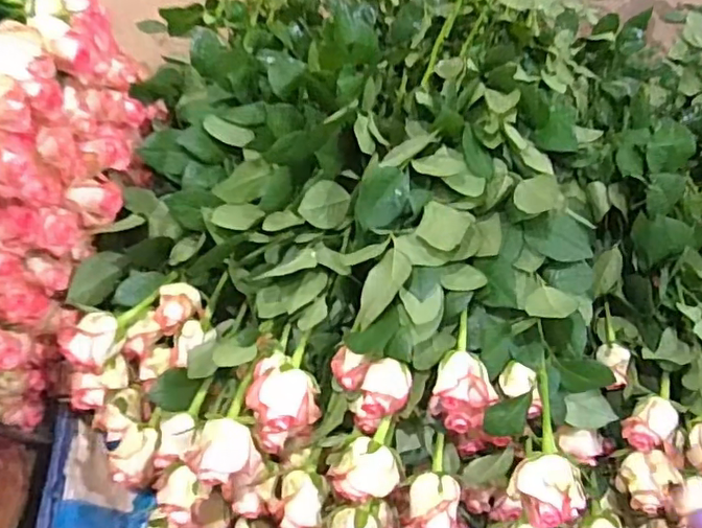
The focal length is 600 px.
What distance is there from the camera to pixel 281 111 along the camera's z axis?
683 millimetres

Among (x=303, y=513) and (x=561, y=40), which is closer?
(x=303, y=513)

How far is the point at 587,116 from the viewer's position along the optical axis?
2.476ft

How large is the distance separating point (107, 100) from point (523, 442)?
523mm

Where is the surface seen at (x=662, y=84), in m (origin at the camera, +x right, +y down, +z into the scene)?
(0.505, -0.287, 0.933)

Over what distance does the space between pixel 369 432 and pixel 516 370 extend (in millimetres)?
140

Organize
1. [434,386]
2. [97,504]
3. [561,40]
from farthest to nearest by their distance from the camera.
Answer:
[561,40], [97,504], [434,386]

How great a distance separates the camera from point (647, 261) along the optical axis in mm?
587

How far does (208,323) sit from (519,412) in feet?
1.03

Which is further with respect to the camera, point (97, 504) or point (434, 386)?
point (97, 504)

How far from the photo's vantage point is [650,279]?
59.0 cm

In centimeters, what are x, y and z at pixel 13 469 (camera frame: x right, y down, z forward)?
(-31.7, 19.9, 59.7)

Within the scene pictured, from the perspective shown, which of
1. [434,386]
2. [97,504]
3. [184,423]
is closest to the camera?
[434,386]

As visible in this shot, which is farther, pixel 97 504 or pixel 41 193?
pixel 97 504

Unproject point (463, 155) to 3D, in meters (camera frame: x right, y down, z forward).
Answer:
(0.115, -0.106, 0.596)

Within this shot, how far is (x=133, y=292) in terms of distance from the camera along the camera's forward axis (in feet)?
1.98

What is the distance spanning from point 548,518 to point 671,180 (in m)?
0.35

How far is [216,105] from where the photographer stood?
711 mm

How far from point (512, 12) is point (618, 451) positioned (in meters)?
0.53

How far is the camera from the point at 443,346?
1.730ft

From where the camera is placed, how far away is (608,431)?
0.57 meters

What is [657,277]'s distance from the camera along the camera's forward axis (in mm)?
589

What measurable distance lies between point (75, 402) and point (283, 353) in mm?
191
